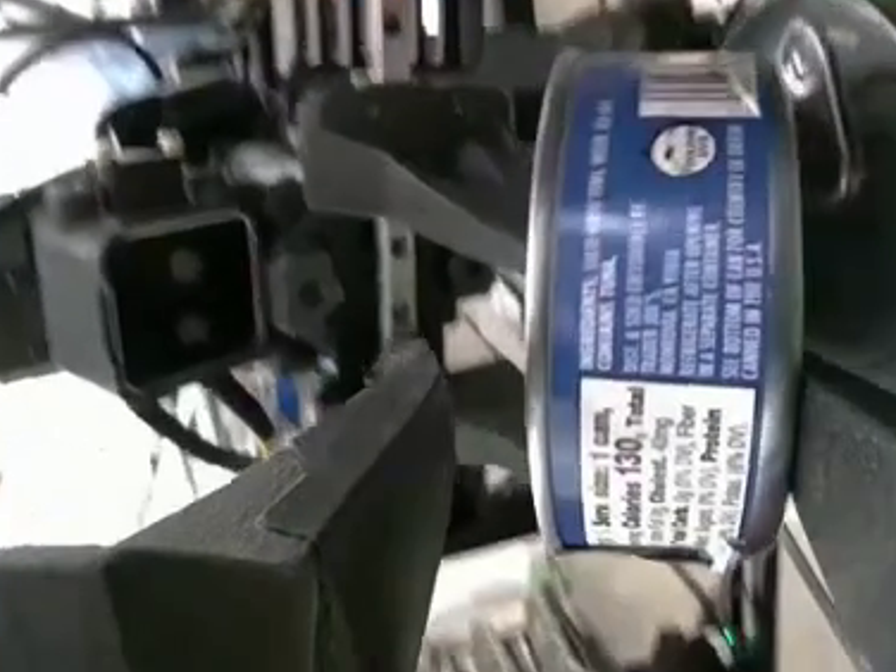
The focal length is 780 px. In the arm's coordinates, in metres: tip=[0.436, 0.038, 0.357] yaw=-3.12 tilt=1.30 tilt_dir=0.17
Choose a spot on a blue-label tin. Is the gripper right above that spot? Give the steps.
Blue-label tin: at (661, 294)
Going straight down, the gripper lands at: (888, 333)
Gap right in the image ≈ 0.006 m, after correcting for the viewing angle (in raw pixels, the point is left of the landing spot)
Gap up in the image ≈ 0.019 m
Image right, in the arm's axes = (cos(yaw), sin(yaw)) = (cos(-3.12), sin(-3.12)) = (-1.000, -0.022)
Image up, in the arm's axes = (-sin(yaw), cos(yaw)) = (0.022, -1.000)
Move = gap right * image right + gap up * image up = 0.006 * (-1.000, -0.022) + 0.019 * (0.022, -1.000) = (-0.006, -0.019) m
Goal = tip + move = (0.436, 0.038) + (-0.006, -0.019) = (0.430, 0.019) m
Distance to move = sqrt((-0.006)^2 + (-0.019)^2) = 0.01992 m
Lined up (within 0.02 m)? 0.01992 < 0.02, so yes
